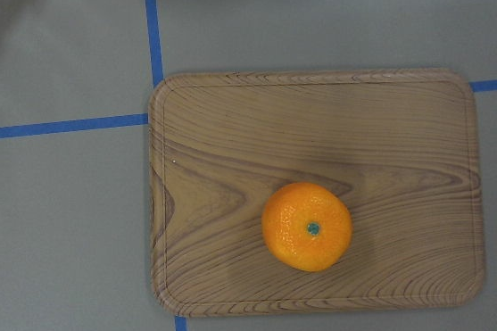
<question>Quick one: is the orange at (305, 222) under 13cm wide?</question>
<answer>Yes.</answer>
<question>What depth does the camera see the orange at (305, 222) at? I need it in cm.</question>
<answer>32.9</answer>
